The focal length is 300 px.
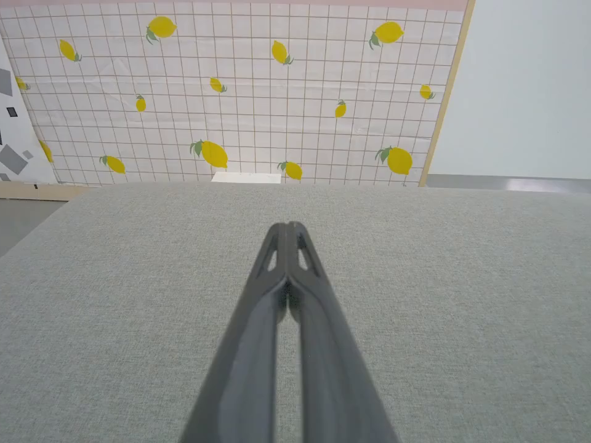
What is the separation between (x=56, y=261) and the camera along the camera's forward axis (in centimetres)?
30.5

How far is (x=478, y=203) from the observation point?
16.99 inches

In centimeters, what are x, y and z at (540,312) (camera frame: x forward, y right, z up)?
(26.5, 20.8, -7.7)

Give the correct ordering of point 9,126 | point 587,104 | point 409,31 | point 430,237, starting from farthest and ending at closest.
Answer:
point 587,104 → point 9,126 → point 409,31 → point 430,237

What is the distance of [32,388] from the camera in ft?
0.644

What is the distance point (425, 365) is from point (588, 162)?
1439 millimetres

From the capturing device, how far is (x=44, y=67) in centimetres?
78.5

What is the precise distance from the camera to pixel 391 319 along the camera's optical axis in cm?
25.2

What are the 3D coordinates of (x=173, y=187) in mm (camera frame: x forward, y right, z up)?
(449, -188, 53)

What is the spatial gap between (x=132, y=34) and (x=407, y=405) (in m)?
0.972

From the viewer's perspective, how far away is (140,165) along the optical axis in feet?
3.202

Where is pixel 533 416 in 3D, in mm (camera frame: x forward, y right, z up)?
(199, 153, -126)

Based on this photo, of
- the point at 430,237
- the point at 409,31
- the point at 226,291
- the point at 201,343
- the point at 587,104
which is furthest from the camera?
the point at 587,104

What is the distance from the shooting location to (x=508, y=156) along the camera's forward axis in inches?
45.41

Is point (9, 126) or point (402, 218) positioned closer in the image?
point (402, 218)

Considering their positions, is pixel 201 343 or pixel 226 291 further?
pixel 226 291

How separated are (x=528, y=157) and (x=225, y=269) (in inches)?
51.63

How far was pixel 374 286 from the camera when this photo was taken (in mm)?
280

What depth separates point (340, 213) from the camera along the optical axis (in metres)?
0.387

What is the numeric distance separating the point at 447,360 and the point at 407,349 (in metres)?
0.028

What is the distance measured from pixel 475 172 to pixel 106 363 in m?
1.318

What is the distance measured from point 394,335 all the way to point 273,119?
774 millimetres

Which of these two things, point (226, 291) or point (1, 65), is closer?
point (226, 291)
